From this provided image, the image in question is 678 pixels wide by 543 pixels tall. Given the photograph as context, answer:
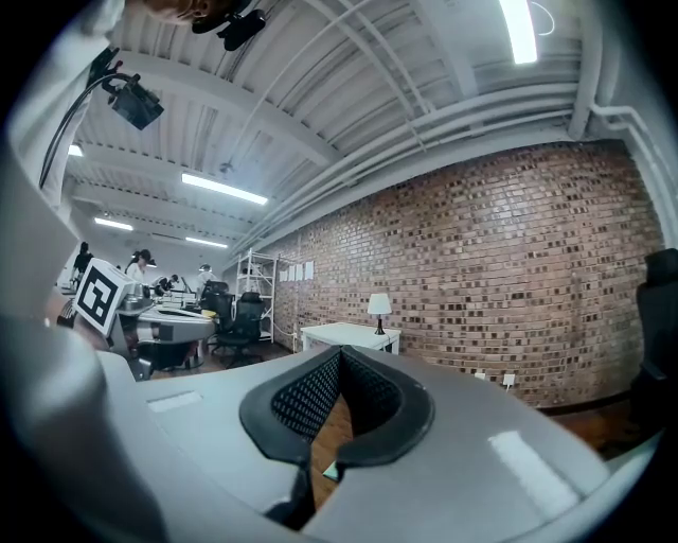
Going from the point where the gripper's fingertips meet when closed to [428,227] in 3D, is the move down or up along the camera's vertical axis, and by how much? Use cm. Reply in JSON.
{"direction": "up", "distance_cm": 43.2}

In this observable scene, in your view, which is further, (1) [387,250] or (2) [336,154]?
(2) [336,154]

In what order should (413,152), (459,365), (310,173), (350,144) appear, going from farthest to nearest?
(310,173), (350,144), (413,152), (459,365)

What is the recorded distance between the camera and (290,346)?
2.626 m

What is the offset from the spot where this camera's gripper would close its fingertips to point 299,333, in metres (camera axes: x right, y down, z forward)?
(-0.697, 1.077, 2.410)

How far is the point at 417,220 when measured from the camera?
150.2cm

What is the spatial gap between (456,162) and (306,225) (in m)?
2.452

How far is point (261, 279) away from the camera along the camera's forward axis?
357.5cm

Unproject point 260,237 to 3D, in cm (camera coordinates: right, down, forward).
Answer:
(-230.3, -83.3, 420.4)

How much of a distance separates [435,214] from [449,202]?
0.608ft

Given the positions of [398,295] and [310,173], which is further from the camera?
[310,173]

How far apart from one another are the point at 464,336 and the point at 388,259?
1035 millimetres

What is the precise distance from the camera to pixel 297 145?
5.059 feet

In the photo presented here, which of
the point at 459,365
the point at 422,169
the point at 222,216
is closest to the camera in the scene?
the point at 459,365

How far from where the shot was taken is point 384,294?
1.355 meters

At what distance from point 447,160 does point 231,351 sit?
4.040 m

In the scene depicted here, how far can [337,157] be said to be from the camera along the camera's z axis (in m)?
1.894

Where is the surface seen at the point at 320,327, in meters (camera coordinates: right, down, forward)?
(-0.227, 0.668, 1.678)

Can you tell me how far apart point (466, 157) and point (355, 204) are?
1.457 meters

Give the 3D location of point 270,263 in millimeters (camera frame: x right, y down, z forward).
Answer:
(-1674, -67, 3600)

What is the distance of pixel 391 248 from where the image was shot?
166.4 centimetres

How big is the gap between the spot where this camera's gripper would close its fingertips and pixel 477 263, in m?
1.504

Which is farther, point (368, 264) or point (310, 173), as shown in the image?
point (310, 173)

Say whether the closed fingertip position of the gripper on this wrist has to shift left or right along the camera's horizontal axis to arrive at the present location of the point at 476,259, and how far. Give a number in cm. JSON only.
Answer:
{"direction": "right", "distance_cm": 113.6}

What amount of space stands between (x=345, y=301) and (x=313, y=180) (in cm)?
164.6

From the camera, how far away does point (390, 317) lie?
5.086 feet

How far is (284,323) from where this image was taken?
2879 millimetres
